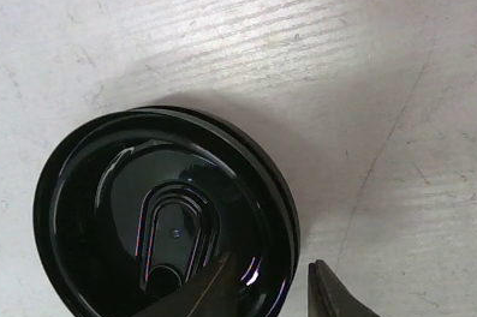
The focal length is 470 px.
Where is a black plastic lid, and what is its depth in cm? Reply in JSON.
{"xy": [149, 192], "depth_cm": 16.8}
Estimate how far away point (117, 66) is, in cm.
16.7
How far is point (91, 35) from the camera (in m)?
0.164
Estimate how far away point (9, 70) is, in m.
0.174
